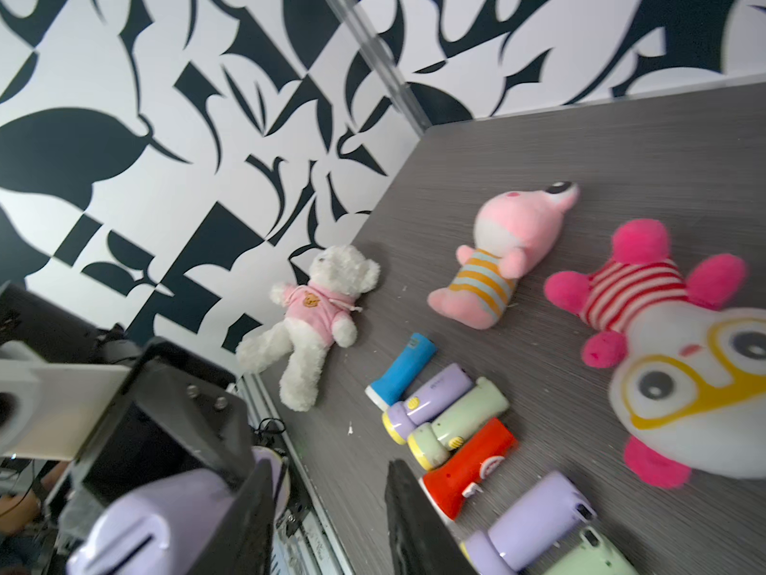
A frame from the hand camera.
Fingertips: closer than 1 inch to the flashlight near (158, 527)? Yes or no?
No.
